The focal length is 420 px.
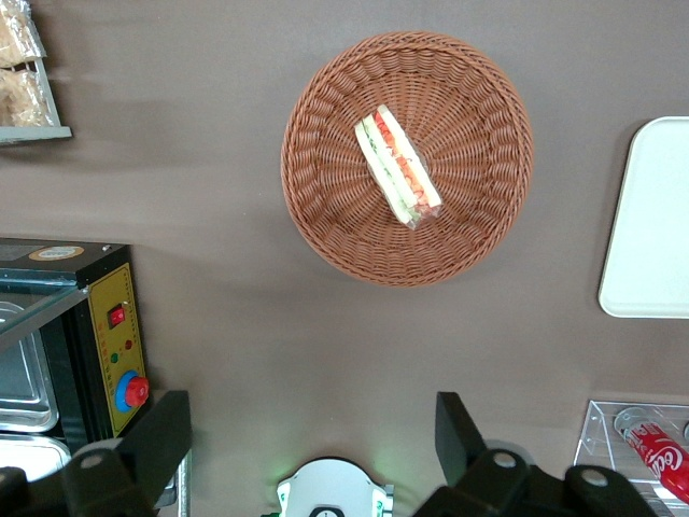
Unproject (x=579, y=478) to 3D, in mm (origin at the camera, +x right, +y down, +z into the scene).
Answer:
(53, 49, 95)

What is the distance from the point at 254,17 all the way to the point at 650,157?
0.516 meters

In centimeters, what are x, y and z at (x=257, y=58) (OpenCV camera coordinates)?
(-11.0, -25.1, 50.8)

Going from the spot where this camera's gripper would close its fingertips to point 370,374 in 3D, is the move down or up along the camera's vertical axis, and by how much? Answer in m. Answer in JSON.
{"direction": "down", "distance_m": 0.118}

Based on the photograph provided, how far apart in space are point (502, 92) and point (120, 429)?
65.5 centimetres

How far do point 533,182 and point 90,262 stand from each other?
566 millimetres

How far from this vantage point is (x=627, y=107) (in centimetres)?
50.2

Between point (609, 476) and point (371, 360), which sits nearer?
point (609, 476)

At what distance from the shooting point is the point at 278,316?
62.2cm

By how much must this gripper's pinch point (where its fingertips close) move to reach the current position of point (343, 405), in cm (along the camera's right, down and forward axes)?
(0.6, 17.4, 50.5)

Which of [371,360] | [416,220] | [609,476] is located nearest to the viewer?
[609,476]

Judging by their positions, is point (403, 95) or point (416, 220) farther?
point (403, 95)

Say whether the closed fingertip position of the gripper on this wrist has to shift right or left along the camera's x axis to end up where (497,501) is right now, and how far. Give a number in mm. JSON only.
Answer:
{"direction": "right", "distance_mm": 44}

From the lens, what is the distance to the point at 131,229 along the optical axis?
0.590 metres

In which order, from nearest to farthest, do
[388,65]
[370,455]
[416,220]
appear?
[416,220]
[388,65]
[370,455]

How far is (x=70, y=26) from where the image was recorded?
508mm

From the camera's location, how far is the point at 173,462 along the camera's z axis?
0.135m

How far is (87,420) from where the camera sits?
1.759ft

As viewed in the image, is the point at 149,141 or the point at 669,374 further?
the point at 669,374

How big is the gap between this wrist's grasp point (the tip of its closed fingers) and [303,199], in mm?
382

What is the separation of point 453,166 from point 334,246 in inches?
7.10

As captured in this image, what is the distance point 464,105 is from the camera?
49.9 centimetres

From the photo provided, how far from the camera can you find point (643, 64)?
48.6 cm

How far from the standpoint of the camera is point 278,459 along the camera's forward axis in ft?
2.339

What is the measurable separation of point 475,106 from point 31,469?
2.438 feet

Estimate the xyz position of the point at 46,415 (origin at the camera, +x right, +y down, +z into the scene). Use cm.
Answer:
(-39.0, 19.6, 53.9)

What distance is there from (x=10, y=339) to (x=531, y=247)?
1.958 feet
